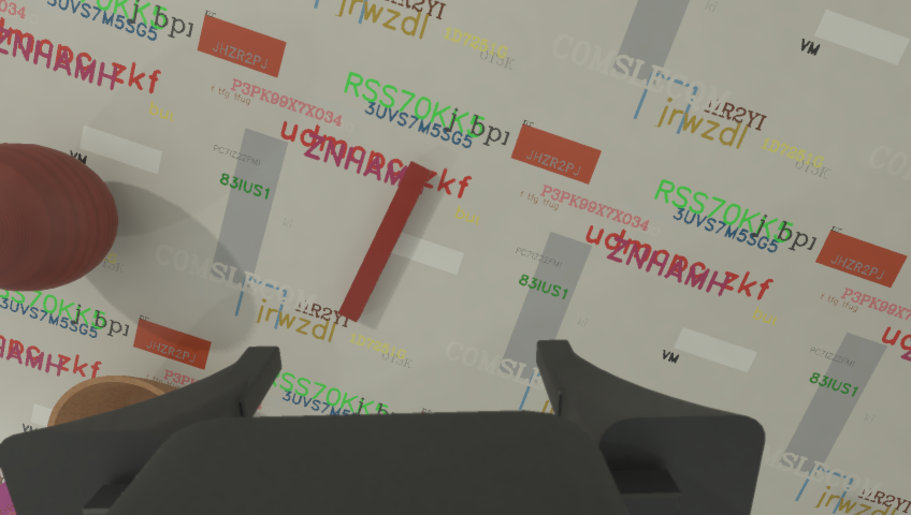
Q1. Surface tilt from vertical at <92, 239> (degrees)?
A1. Approximately 7 degrees

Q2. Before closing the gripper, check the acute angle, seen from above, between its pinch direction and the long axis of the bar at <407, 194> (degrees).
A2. Approximately 62 degrees

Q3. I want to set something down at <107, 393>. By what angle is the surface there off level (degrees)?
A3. Approximately 58 degrees

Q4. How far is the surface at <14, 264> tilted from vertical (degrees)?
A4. Approximately 52 degrees

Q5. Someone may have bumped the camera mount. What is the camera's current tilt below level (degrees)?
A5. Approximately 79 degrees

